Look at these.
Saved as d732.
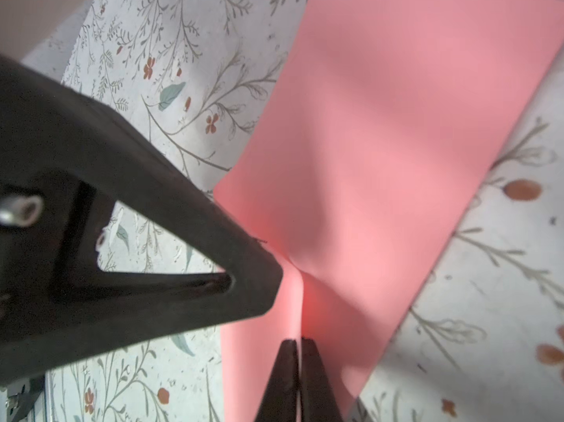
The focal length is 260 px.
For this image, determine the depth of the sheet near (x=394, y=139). About 8.7 cm.
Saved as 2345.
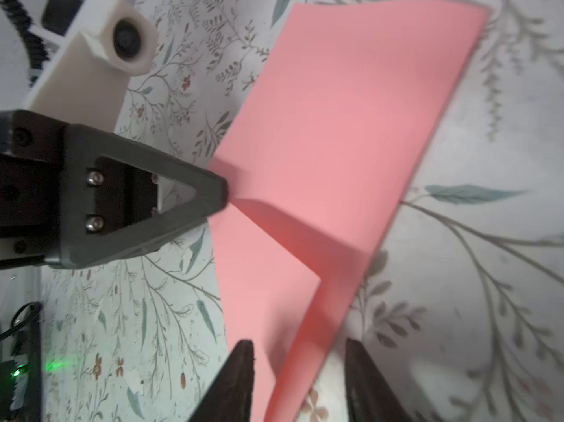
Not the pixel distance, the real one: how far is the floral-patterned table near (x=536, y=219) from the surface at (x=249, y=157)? About 13.1 cm.
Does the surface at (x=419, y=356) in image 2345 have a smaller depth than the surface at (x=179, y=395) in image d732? Yes.
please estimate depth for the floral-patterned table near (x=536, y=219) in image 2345 About 7.3 cm.
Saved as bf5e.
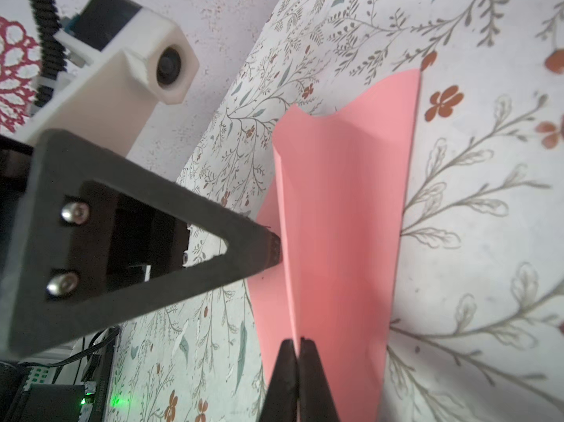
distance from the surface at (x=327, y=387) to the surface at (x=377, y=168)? About 9.0 cm.
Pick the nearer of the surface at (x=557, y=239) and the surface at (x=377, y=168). The surface at (x=557, y=239).
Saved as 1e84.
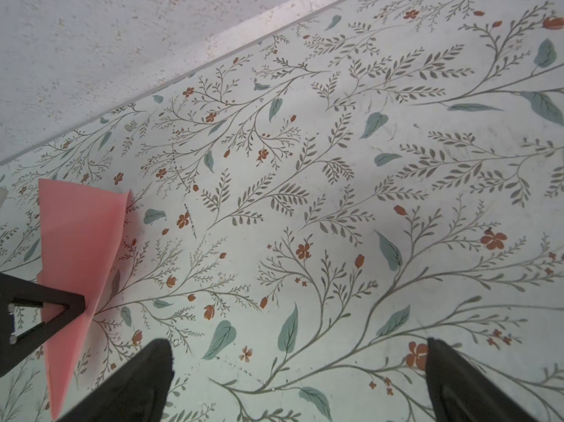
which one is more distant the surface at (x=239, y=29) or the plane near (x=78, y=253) The surface at (x=239, y=29).
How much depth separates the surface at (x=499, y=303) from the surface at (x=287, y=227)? About 8.0 cm.
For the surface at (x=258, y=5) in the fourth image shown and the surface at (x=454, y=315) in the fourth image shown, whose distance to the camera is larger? The surface at (x=258, y=5) in the fourth image shown.
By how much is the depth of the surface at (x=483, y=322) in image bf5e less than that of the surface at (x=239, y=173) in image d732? 5.9 cm.
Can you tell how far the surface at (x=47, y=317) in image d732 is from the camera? About 6.7 cm.
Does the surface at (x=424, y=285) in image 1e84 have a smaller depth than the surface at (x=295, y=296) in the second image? No.
